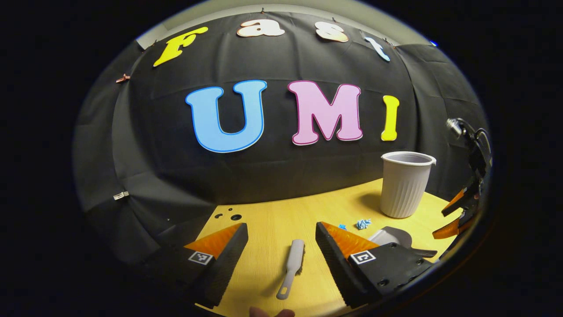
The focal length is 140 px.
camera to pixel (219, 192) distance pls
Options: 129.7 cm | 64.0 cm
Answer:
64.0 cm
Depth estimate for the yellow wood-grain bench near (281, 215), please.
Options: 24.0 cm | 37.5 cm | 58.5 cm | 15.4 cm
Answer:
58.5 cm
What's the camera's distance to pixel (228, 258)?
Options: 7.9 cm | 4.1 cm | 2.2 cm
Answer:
7.9 cm
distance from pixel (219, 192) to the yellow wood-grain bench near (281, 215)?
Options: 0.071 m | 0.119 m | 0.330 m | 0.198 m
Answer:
0.330 m
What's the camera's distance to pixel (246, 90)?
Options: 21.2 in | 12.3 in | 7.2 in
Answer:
21.2 in
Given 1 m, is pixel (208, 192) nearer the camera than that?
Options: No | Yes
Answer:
Yes
